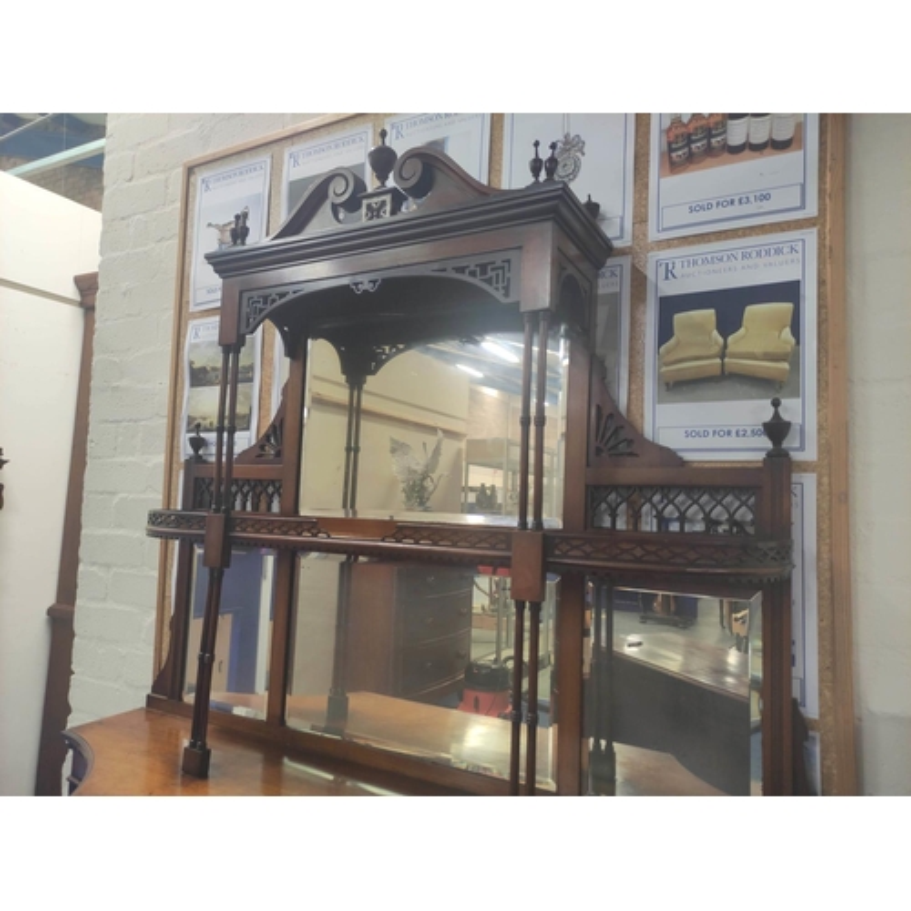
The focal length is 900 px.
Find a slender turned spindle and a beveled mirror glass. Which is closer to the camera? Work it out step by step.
Slender turned spindle: at (536, 525), depth ≈ 148.1 cm
Beveled mirror glass: at (418, 660), depth ≈ 178.2 cm
Compare the depths: 148.1 < 178.2
Closer to the camera: slender turned spindle
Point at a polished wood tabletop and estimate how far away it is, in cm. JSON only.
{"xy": [288, 771], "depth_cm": 179.2}
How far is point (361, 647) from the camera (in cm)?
184.2
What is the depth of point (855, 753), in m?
1.510
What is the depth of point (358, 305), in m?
1.909
